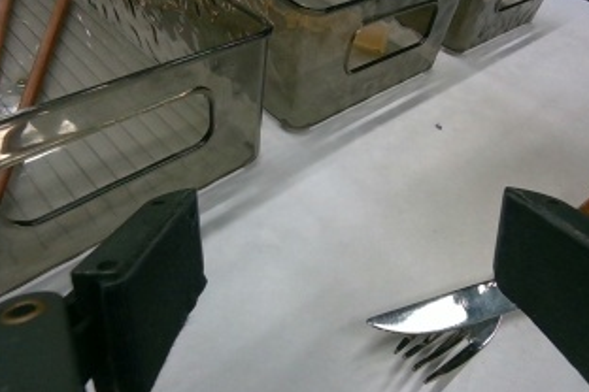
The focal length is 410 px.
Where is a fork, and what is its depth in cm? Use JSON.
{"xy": [480, 332], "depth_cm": 17.4}
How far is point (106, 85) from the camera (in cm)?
13.1
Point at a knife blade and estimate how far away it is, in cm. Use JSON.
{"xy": [474, 304], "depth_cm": 17.8}
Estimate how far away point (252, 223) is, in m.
0.20
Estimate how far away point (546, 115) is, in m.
0.30
